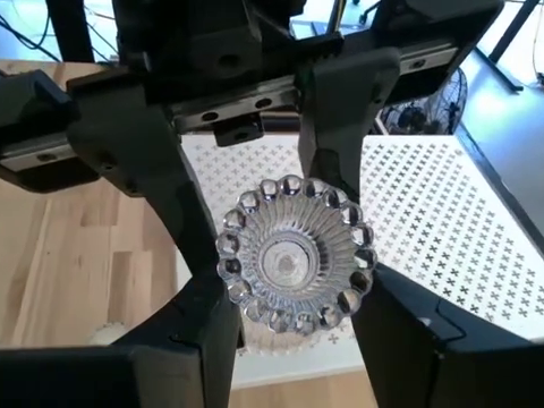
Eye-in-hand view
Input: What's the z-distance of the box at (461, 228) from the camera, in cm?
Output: 33.7
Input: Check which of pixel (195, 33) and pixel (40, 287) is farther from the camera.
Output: pixel (40, 287)
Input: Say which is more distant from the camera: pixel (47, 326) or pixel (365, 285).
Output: pixel (47, 326)
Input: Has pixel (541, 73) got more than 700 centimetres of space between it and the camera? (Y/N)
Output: N.
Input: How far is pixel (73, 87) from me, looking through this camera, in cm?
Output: 11.5
